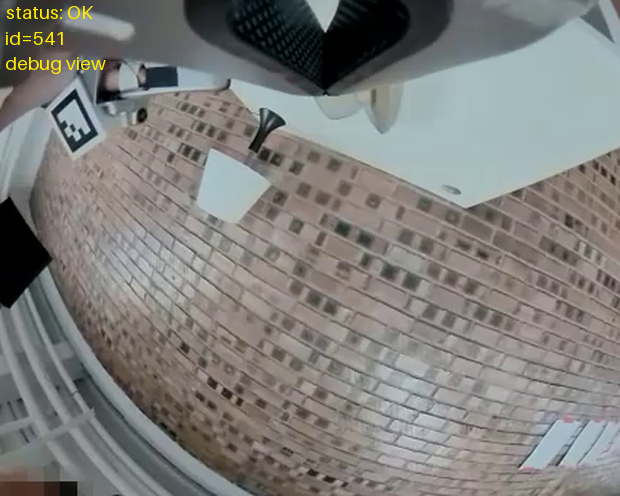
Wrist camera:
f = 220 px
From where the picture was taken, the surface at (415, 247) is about 0.632 meters away.
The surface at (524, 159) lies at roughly 0.241 meters from the camera.
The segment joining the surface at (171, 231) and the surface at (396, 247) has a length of 0.854 meters.
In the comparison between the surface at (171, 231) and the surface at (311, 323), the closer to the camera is the surface at (311, 323).
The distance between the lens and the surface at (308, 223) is 0.708 meters.
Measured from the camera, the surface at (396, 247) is 0.646 meters away.
